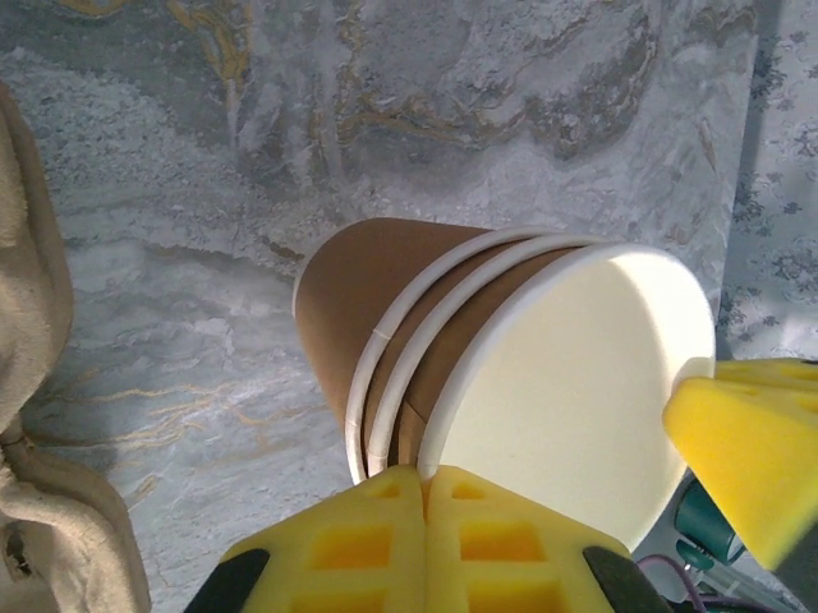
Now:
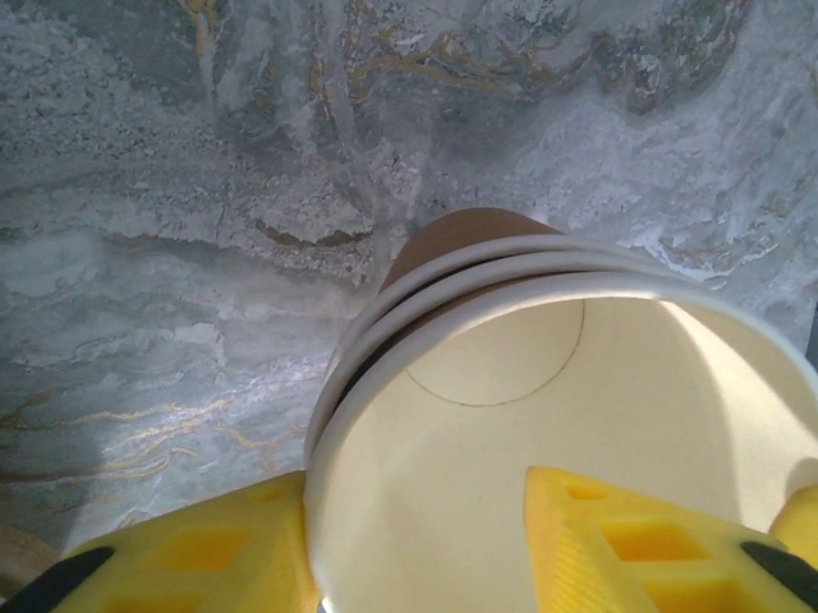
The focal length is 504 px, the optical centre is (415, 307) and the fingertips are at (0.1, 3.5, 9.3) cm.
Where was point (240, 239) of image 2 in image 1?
[250, 251]
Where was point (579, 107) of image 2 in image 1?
[516, 154]
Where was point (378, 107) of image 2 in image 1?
[360, 151]
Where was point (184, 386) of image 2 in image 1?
[199, 370]
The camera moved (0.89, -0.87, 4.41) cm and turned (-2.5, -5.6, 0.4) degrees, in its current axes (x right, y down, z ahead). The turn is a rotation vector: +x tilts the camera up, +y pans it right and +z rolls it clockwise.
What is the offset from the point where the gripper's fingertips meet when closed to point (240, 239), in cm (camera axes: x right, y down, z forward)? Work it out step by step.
Match in image 1: (250, 251)
Lens distortion: small
Without the rotation = (250, 251) rotated by (2.5, 5.6, -0.4) degrees = (302, 231)
Disparity in x = 302 - 240 = 62 px
Pixels from centre = 302 - 415 = -113 px
Depth = (focal length · move right - pixels from centre · move ahead) / disparity = (504 · 0.89 - (-113) · 4.41) / 62 = (448.56 - (-498.33)) / 62 = 946.89 / 62 = 15.3 cm
Right of the camera = (x - centre x) · depth / focal length = (240 - 415) · 15.3 / 504 = -5.3 cm
Down from the camera = (y - centre y) · depth / focal length = (239 - 307) · 15.3 / 504 = -2.1 cm
Offset = (right, down, depth) - fingertips = (-5.3, -2.1, 15.3) - (0.1, 3.5, 9.3) = (-5.4, -5.6, 6.0) cm
Between the fingers? no
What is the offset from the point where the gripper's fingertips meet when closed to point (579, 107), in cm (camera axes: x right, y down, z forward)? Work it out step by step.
Match in image 1: (516, 154)
Lens distortion: small, but the shift is too small to rely on once the turn is undone
Estimated depth ≈ 20.7 cm
Right of the camera = (x - centre x) · depth / focal length = (579 - 415) · 20.7 / 504 = 6.7 cm
Down from the camera = (y - centre y) · depth / focal length = (107 - 307) · 20.7 / 504 = -8.2 cm
Offset = (right, down, depth) - fingertips = (6.7, -8.2, 20.7) - (0.1, 3.5, 9.3) = (6.6, -11.7, 11.4) cm
Between the fingers? no
